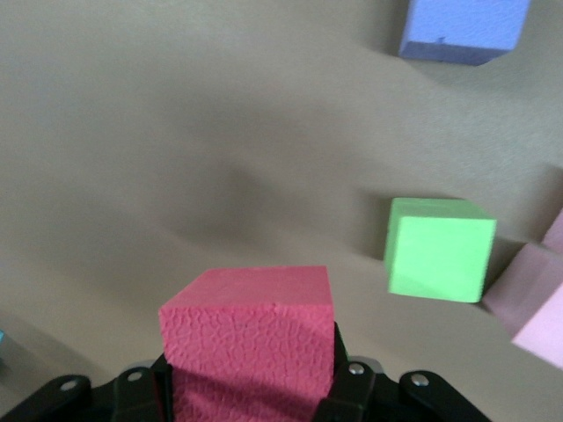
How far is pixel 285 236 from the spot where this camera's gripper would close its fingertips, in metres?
0.154

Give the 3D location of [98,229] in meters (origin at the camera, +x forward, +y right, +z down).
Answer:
(0.352, -0.193, 0.017)

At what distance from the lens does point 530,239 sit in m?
0.272

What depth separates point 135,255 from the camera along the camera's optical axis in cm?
35.1

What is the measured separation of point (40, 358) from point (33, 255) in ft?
0.468

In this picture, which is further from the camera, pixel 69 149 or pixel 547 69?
pixel 69 149

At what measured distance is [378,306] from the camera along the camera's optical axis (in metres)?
0.312

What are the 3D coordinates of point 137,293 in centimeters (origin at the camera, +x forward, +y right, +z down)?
(36.4, -15.7, 8.7)

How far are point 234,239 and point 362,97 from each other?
0.556 feet

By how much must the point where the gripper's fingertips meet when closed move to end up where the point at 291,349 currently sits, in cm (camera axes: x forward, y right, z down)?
(-5.0, 1.4, -1.4)

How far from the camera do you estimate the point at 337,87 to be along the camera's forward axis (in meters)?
0.271

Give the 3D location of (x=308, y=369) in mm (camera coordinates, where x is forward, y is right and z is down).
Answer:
(115, 8, 53)

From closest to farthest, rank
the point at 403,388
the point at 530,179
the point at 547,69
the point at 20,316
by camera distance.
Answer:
the point at 403,388 < the point at 547,69 < the point at 530,179 < the point at 20,316

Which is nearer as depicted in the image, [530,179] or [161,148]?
[530,179]

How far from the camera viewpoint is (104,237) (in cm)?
35.4

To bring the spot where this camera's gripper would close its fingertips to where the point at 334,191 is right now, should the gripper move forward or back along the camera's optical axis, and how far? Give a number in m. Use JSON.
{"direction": "forward", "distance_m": 0.129}

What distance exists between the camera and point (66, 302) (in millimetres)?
388

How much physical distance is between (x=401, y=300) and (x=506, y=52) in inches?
8.11

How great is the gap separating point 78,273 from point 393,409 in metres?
0.376

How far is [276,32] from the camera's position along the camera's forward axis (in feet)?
0.883

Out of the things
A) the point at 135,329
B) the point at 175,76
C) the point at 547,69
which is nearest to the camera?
the point at 547,69

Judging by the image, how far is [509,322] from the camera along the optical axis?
252 mm

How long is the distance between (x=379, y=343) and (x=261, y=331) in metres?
0.244

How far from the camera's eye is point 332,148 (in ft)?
0.931

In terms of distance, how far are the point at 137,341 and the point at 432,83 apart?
38.9 cm

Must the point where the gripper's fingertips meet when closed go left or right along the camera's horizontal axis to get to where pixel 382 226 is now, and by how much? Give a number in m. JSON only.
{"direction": "right", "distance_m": 0.096}

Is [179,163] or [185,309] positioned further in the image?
[179,163]
